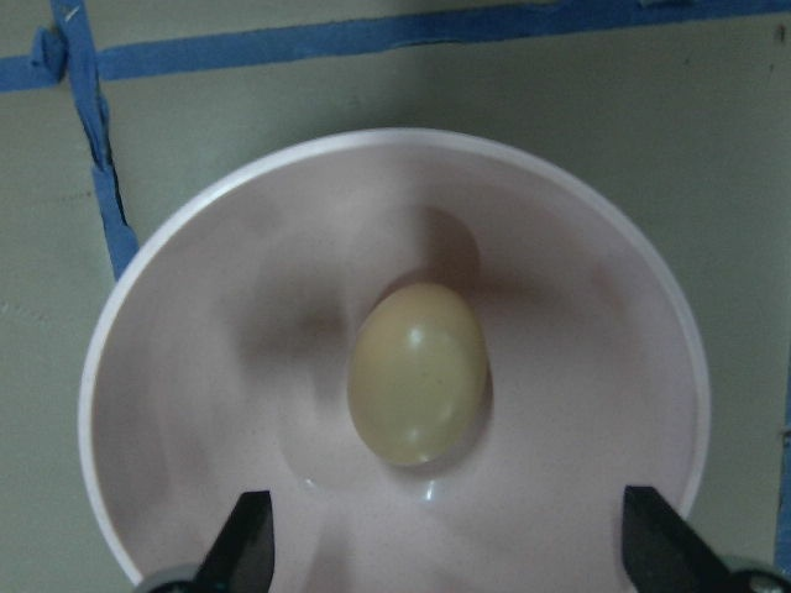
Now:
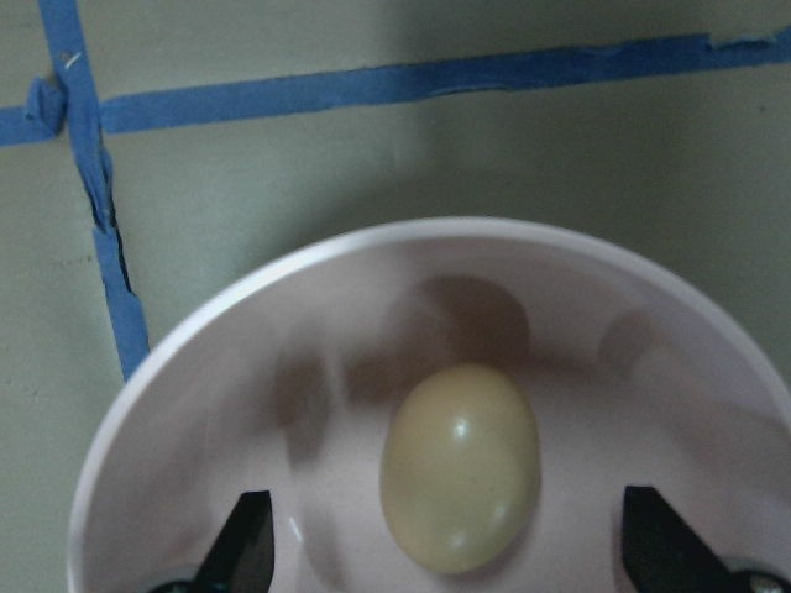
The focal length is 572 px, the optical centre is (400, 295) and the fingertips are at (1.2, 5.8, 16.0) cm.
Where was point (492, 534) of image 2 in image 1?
[443, 425]
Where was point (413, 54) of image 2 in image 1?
[375, 10]
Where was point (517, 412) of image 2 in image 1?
[466, 322]
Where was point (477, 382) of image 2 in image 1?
[432, 300]
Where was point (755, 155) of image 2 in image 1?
[680, 104]
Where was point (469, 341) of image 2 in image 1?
[427, 270]
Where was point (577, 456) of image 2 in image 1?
[524, 372]
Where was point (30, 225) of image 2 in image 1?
[35, 163]
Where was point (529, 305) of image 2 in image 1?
[480, 234]
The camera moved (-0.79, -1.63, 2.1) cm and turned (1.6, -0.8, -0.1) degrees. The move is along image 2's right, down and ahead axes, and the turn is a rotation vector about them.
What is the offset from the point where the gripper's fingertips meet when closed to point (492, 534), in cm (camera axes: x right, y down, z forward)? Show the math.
Same point in image 1: (443, 425)
Lens distortion: small
Without the rotation = (443, 425) rotated by (-1.6, 0.8, 0.1) degrees = (451, 442)
Parallax in y = 442 - 534 = -92 px
Pixels from centre = 442 - 295 = 147 px
Depth = (focal length * move down - pixels from centre * move ahead) / parallax = (572 * (-1.63) - 147 * 2.1) / (-92) = (-932.36 - 308.7) / (-92) = -1241.06 / (-92) = 13.5 cm
Right of the camera = (x - centre x) * depth / focal length = (492 - 400) * 13.5 / 572 = 2.2 cm
Down from the camera = (y - centre y) * depth / focal length = (534 - 295) * 13.5 / 572 = 5.6 cm
Offset = (right, down, depth) - fingertips = (2.2, 5.6, 13.5) - (1.2, 5.8, 16.0) = (1.0, -0.2, -2.5) cm
Between the fingers? maybe
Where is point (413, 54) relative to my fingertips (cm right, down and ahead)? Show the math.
Same point in image 1: (375, 10)
Lens distortion: small
Without the rotation = (375, 10) rotated by (-1.6, 0.8, 0.1) degrees = (384, 30)
Parallax in x = 384 - 413 = -29 px
Pixels from centre = 384 - 400 = -16 px
Depth = (focal length * move right - pixels from centre * move ahead) / parallax = (572 * (-0.79) - (-16) * 2.1) / (-29) = (-451.88 - (-33.6)) / (-29) = -418.28 / (-29) = 14.4 cm
Right of the camera = (x - centre x) * depth / focal length = (413 - 400) * 14.4 / 572 = 0.3 cm
Down from the camera = (y - centre y) * depth / focal length = (54 - 295) * 14.4 / 572 = -6.1 cm
Offset = (right, down, depth) - fingertips = (0.3, -6.1, 14.4) - (1.2, 5.8, 16.0) = (-0.9, -11.9, -1.6) cm
Between the fingers? no
